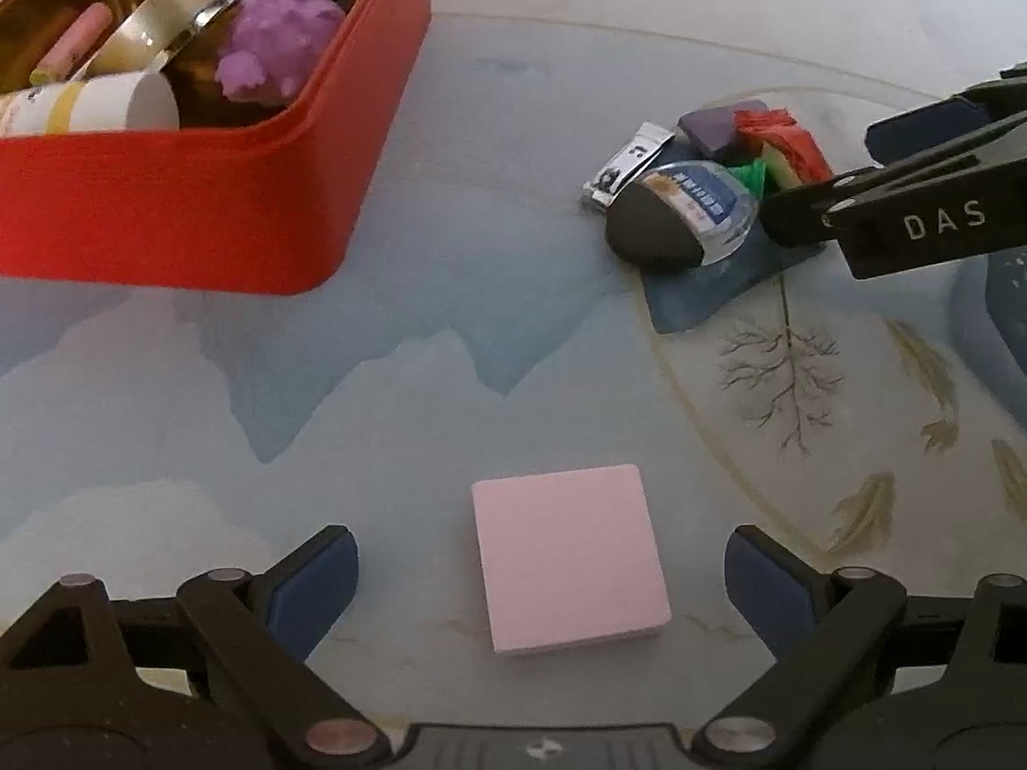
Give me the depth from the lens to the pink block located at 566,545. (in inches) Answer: Roughly 6.2 in from the viewpoint.
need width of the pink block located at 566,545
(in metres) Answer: Somewhere near 0.041 m.
